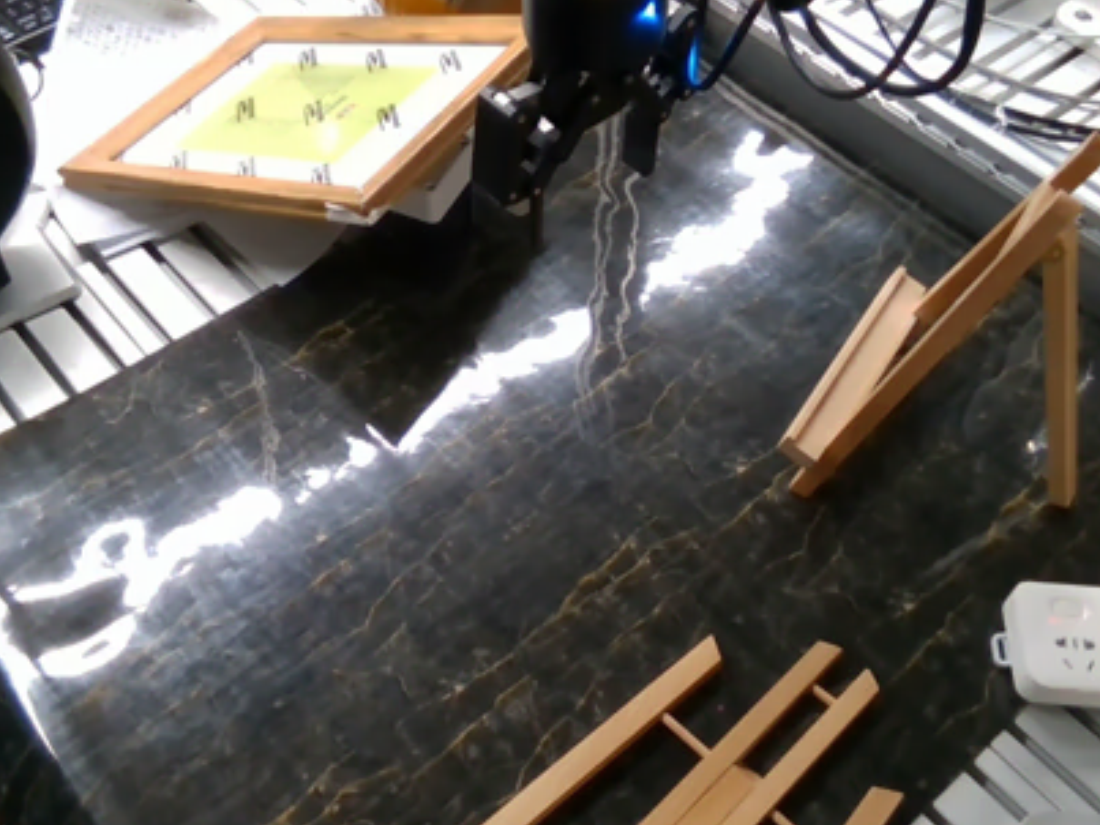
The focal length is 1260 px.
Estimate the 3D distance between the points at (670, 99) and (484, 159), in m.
0.129
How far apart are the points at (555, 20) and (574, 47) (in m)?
0.016
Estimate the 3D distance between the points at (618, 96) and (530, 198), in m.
0.072
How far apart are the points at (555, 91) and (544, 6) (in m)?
0.045
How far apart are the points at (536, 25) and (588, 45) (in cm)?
3.1
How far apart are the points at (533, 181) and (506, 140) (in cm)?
4.0
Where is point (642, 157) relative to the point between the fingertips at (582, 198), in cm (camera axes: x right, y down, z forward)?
3.6, -2.5, 0.5
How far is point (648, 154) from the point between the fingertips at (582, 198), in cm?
4.7
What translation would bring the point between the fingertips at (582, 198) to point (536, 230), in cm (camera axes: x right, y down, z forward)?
-2.7, 2.5, -3.2
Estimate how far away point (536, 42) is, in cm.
64.3
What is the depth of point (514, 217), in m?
0.711
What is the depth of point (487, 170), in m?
0.679
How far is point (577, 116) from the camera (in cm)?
66.6
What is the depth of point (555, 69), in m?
0.644
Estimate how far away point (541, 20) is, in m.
0.630
